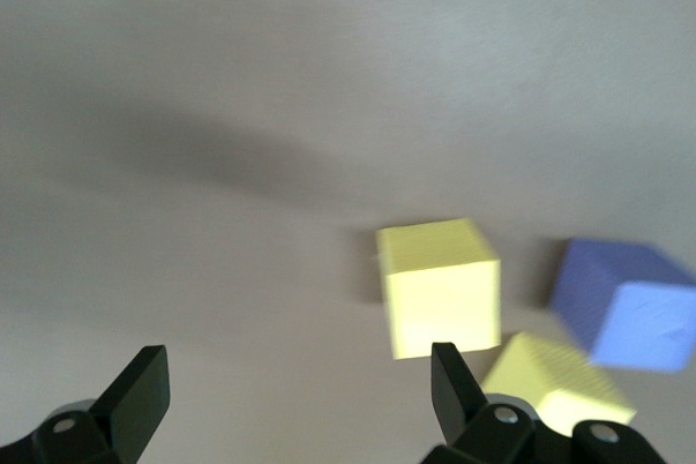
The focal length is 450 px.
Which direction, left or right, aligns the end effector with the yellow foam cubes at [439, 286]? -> right
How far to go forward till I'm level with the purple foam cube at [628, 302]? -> Approx. 10.3 centimetres.
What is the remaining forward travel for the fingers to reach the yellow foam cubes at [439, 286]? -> Estimated 9.7 centimetres.
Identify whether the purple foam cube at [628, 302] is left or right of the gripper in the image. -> Going by the photo, right.
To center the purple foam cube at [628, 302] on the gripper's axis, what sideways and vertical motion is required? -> You'd move 19.5 centimetres to the right and 2.3 centimetres down.
